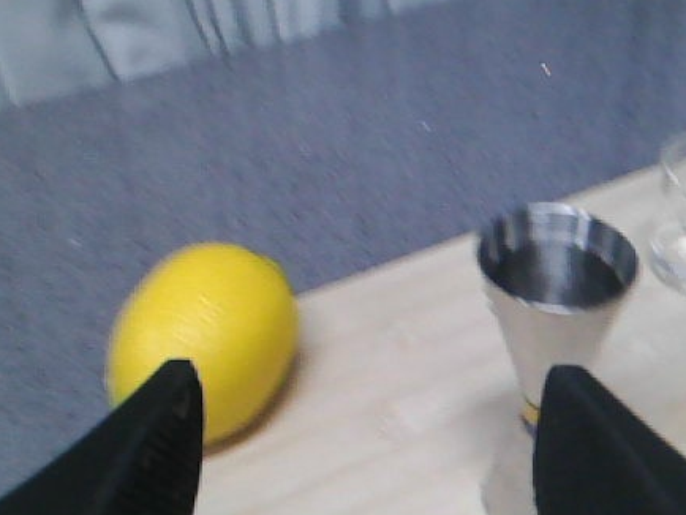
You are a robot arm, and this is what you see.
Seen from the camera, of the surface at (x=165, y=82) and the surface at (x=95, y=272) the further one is the surface at (x=165, y=82).
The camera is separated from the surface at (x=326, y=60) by 634 mm.
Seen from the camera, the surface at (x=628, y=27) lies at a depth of 644 mm.
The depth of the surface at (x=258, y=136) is 551 mm.
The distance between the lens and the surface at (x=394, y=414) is 331 mm.
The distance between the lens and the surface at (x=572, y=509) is 100 mm.
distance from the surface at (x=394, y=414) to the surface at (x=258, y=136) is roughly 280 mm
